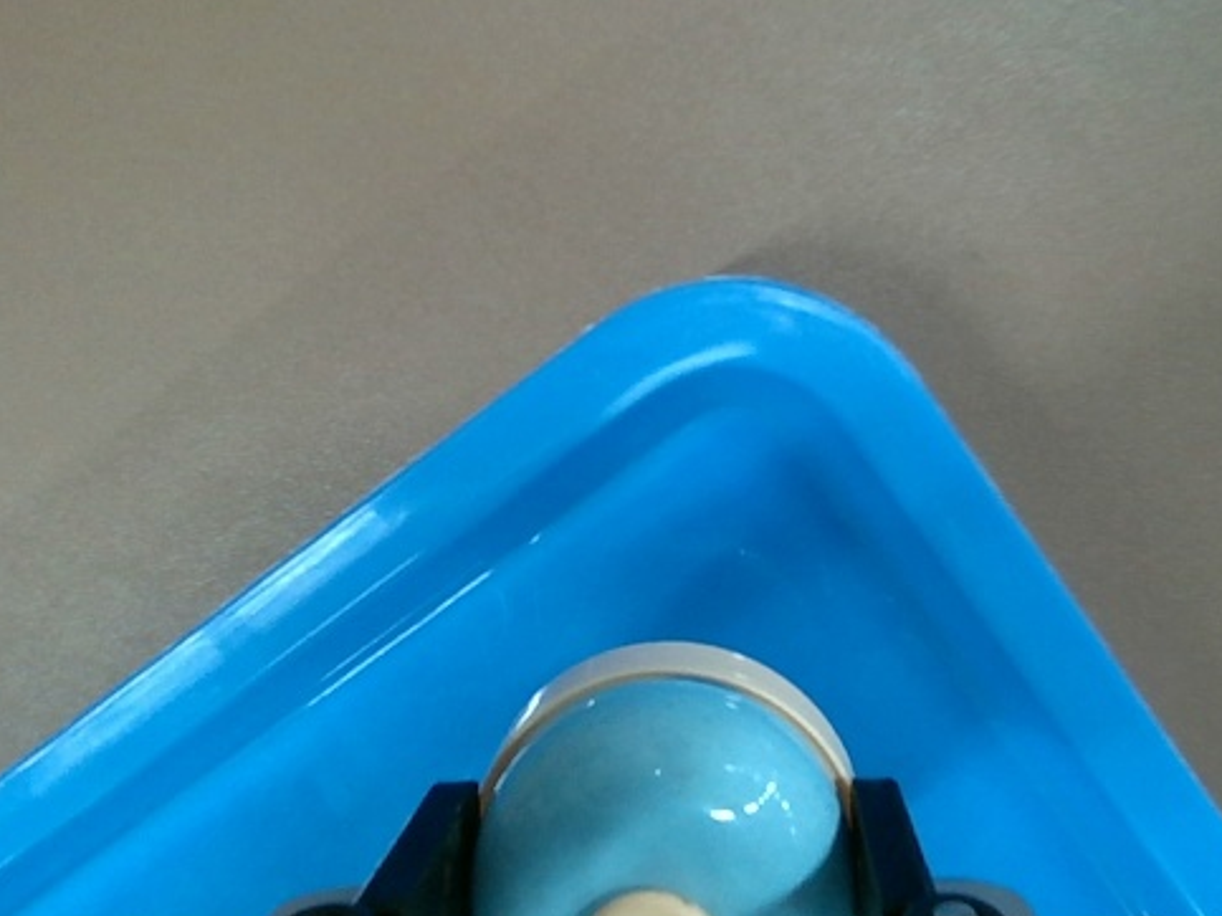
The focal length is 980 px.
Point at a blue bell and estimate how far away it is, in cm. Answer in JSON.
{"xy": [664, 831], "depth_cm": 12.9}
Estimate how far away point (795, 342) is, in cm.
15.9
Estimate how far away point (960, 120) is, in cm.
18.3
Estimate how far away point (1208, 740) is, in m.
0.202
